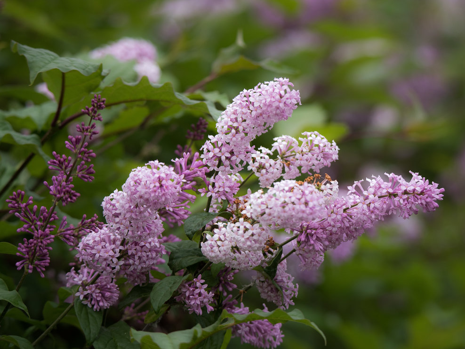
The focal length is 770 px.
Q1. What would you say the width of the lilac flower cluster located at x=60, y=195 is?
A1. 5.0 cm

Q2. Next: overall length of the lilac flower cluster located at x=60, y=195.
A2. 10.2 cm

